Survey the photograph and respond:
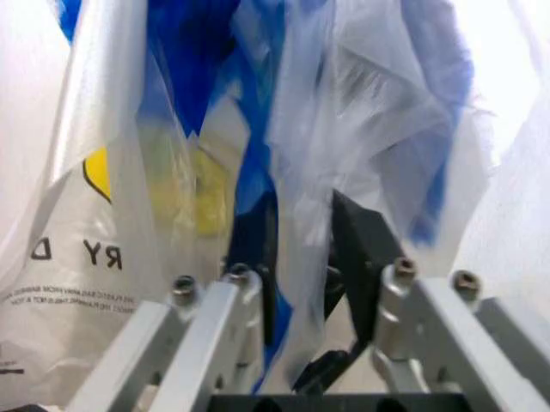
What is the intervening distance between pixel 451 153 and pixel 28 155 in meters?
0.352

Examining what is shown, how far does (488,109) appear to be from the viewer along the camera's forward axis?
0.508 feet

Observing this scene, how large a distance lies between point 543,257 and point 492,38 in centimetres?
10.7

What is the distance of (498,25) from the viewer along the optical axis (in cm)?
14.4

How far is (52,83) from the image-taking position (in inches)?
9.21

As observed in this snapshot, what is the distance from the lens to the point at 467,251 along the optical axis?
182 millimetres

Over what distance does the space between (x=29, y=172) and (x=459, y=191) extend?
36.4 centimetres

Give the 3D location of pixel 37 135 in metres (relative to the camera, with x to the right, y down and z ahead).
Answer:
(-0.214, -0.050, 0.253)

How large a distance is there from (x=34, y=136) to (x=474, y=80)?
347 mm

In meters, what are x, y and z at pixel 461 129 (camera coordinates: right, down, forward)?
(0.111, -0.035, 0.160)

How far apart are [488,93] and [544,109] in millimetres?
30

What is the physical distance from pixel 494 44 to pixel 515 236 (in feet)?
0.292

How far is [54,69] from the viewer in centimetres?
23.0

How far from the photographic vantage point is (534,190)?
163mm

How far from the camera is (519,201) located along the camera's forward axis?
166 mm

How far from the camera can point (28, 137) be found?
0.841ft

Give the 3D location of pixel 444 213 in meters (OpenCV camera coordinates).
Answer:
(0.109, 0.002, 0.174)

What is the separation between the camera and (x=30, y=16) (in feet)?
0.730
